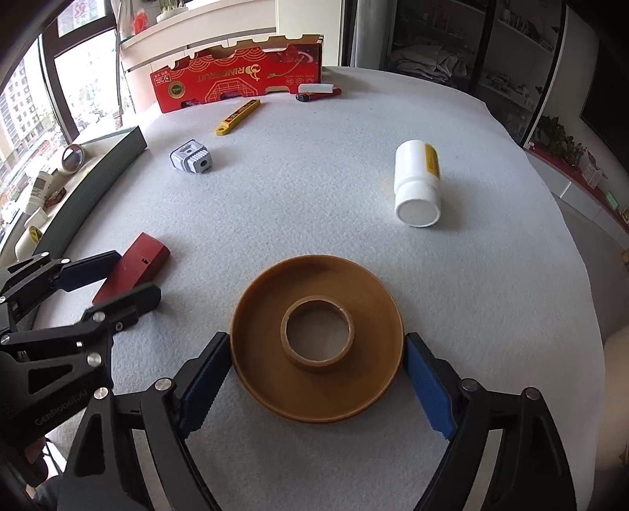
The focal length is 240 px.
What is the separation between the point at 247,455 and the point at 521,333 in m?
0.182

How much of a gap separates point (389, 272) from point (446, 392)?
3.38 inches

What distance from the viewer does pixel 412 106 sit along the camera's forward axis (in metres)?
0.293

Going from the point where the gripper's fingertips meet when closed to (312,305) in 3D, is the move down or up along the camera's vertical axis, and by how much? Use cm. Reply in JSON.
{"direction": "up", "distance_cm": 1.8}

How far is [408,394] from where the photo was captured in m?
0.105

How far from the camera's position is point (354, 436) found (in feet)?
0.310

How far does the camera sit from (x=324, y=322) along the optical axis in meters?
0.122

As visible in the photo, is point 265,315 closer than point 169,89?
Yes

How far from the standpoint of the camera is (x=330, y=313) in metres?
0.124

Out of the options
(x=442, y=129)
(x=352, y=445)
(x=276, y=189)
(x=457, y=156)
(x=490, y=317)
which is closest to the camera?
(x=352, y=445)

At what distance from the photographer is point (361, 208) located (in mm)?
168

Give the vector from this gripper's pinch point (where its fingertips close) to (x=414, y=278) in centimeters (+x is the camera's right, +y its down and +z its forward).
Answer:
(5.8, -3.0, 1.0)

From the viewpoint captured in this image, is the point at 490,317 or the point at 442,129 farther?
the point at 442,129

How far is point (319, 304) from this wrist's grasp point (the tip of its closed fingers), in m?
0.022

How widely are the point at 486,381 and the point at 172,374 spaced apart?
178mm

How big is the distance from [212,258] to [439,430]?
150 mm

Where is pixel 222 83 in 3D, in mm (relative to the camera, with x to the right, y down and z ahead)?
(-149, -291, 276)

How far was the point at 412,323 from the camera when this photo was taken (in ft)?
0.409

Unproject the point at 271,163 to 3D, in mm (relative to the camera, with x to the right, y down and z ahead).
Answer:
(-40, -93, 197)

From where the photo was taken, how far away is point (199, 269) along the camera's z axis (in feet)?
0.459

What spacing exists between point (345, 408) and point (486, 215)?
19.1 cm

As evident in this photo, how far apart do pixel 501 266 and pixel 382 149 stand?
0.154 meters

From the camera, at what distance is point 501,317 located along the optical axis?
12.5 centimetres

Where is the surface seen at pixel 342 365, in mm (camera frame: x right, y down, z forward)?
(12, 45, 105)

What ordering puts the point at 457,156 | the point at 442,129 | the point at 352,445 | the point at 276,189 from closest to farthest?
the point at 352,445 → the point at 276,189 → the point at 457,156 → the point at 442,129

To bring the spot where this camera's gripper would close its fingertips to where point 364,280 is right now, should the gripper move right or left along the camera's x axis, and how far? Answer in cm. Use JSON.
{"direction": "right", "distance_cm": 2.3}

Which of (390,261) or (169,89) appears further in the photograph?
(169,89)
